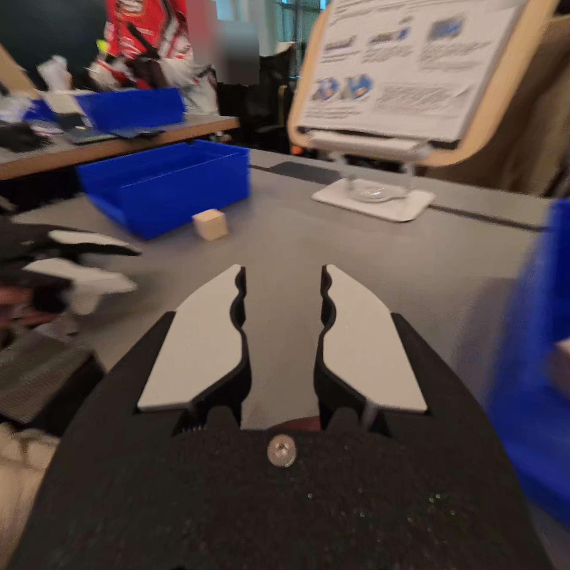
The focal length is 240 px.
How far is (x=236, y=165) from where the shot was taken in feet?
1.682

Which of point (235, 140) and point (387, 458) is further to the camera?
point (235, 140)

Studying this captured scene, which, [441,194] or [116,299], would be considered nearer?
[116,299]

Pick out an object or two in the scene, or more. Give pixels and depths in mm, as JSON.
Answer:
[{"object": "open blue bin", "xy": [172, 188], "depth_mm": 434}, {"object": "tilted poster board", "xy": [401, 71], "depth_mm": 364}]

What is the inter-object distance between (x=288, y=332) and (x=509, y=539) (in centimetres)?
23.5

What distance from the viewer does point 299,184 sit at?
636 millimetres

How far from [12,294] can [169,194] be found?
0.268m

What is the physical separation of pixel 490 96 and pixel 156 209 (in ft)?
1.730

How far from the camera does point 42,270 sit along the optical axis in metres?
0.239

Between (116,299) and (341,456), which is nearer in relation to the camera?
(341,456)

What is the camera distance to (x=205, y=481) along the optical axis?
0.045 meters

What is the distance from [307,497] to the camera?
4.3 cm

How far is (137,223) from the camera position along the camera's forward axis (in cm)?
41.9

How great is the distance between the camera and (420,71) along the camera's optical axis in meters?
0.351

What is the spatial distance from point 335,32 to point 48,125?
1175 millimetres

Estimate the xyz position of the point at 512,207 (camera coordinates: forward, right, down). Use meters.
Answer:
(0.471, 0.449, -0.152)

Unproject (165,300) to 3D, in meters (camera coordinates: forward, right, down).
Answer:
(0.324, -0.162, 0.022)

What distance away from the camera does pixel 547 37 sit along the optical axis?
3.156 ft
